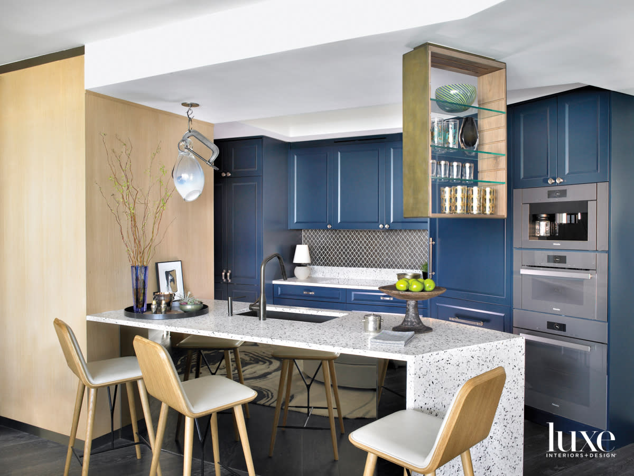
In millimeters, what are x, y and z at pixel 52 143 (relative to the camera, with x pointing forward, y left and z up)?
(3047, 1654, 587)

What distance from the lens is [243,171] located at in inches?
195

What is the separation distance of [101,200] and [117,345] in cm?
92

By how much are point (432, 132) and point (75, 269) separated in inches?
87.2

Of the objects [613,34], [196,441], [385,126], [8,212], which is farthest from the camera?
[385,126]

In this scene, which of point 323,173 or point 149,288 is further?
point 323,173

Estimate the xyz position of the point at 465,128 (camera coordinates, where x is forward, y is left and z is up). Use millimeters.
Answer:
(2520, -765, 567)

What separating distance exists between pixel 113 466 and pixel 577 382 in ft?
9.38

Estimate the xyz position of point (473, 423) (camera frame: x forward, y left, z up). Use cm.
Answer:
(157, -50, -60)

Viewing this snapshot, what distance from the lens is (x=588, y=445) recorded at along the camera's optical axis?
3.02 metres

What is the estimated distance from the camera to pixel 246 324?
8.32ft

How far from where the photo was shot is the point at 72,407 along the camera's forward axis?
301 centimetres

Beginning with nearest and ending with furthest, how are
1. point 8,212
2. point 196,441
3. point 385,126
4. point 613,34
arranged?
point 613,34, point 196,441, point 8,212, point 385,126

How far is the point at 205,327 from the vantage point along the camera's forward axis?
97.1 inches

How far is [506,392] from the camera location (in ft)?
7.02

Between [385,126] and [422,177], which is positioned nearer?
[422,177]

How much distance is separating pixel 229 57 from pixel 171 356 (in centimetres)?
164

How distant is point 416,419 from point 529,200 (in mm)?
2139

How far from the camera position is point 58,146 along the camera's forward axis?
3016mm

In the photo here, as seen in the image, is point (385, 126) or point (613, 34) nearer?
point (613, 34)

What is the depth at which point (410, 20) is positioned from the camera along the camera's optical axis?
203 centimetres

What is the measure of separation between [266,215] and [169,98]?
6.39ft

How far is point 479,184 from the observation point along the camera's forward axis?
266 cm
